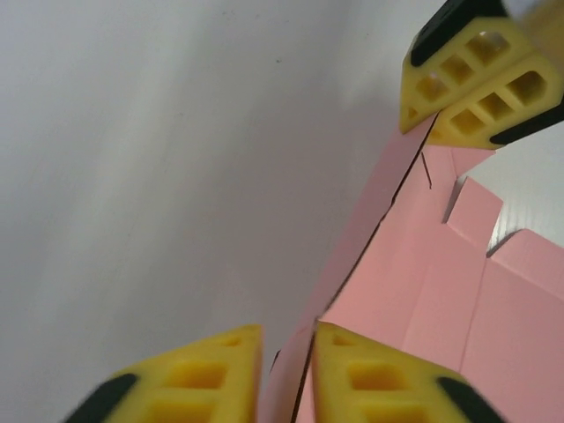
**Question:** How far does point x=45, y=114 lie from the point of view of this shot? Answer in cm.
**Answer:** It's about 29.2 cm away.

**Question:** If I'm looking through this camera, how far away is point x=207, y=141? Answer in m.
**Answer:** Estimated at 0.280 m.

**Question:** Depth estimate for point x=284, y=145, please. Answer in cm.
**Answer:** Maybe 27.6 cm.

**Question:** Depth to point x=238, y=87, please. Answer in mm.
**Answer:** That's 292 mm.

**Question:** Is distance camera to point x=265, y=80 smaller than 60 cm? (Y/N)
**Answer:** Y

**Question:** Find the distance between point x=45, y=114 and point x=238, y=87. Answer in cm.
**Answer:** Just about 16.7 cm.

